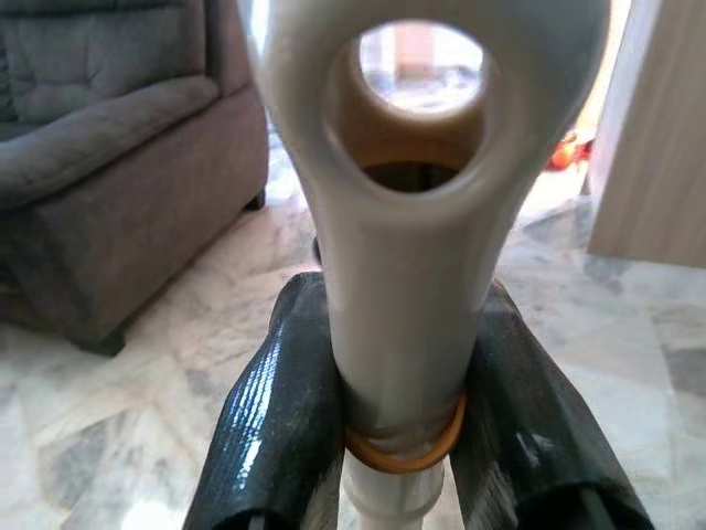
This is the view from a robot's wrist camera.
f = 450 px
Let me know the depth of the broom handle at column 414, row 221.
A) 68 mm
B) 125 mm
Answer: A)
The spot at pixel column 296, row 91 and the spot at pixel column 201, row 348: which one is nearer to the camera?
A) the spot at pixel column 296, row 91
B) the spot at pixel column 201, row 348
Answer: A)
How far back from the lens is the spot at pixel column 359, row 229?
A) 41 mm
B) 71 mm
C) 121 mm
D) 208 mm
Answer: B)
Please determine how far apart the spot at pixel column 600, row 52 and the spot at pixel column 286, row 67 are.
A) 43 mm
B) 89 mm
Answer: A)
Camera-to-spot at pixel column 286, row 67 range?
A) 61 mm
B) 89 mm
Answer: A)
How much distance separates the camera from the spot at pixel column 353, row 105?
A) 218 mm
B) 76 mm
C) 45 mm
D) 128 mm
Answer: B)
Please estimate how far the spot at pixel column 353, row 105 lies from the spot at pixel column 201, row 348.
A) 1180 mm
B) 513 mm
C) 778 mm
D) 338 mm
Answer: A)
